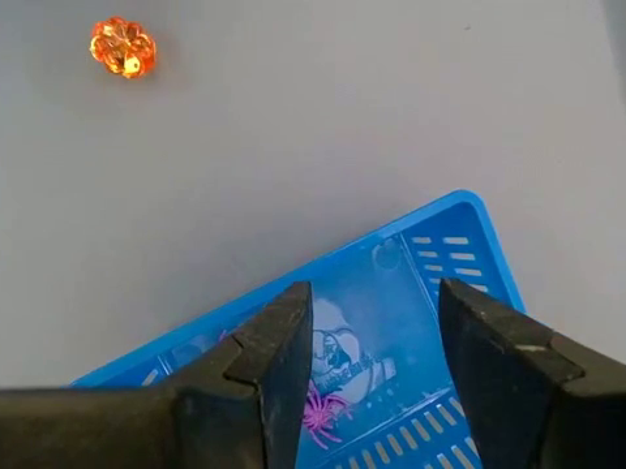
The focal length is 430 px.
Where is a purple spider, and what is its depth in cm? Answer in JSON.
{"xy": [322, 405], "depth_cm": 19.8}
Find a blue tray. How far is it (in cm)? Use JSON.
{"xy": [380, 369], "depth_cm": 20.3}
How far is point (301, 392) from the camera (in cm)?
8.8
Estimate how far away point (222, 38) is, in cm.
18.2
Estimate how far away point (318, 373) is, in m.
0.198
